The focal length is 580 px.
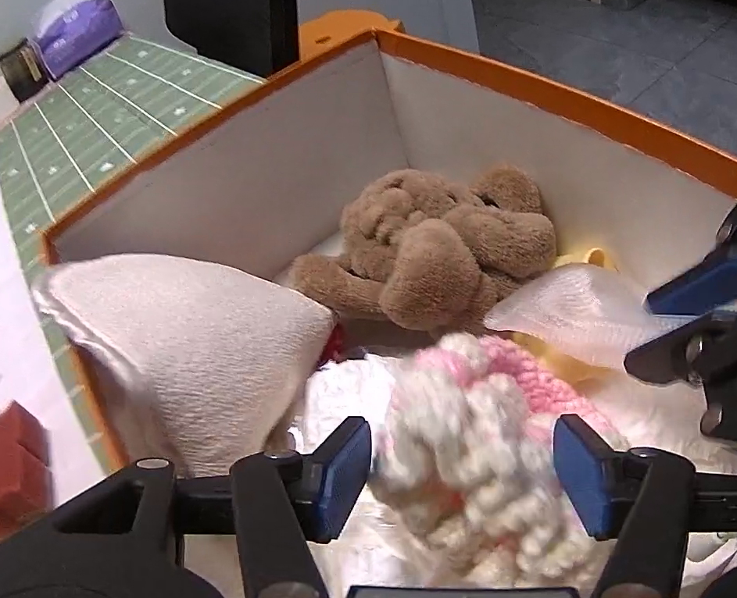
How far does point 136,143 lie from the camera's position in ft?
1.797

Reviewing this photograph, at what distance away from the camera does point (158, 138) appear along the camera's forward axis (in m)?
0.537

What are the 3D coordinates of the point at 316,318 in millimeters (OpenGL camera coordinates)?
(-23, -9, -261)

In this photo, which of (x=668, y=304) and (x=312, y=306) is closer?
(x=668, y=304)

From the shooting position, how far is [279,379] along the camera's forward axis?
221mm

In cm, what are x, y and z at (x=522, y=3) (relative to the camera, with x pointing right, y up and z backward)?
(62.7, 128.7, -223.4)

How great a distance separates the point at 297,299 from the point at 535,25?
2211 millimetres

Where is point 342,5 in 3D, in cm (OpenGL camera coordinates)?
(-8.0, 67.2, -122.4)

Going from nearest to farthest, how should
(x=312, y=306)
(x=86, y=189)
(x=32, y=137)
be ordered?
(x=312, y=306) < (x=86, y=189) < (x=32, y=137)

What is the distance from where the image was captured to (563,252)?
0.291m

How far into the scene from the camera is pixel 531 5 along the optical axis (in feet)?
7.283

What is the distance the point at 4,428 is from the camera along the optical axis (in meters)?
0.293

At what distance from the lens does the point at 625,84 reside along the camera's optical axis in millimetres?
1675

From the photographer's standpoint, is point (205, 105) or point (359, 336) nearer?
point (359, 336)

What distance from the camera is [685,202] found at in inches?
7.61

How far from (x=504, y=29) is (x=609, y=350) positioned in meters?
2.236

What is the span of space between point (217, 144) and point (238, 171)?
0.021m

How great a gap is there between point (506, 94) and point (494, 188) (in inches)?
2.07

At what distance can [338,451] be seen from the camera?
0.120m

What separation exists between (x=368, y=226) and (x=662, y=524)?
217 mm

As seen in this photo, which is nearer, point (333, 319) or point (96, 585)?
point (96, 585)

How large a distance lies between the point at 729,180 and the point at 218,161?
0.782 feet

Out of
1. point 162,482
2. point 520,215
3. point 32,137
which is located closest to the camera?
point 162,482
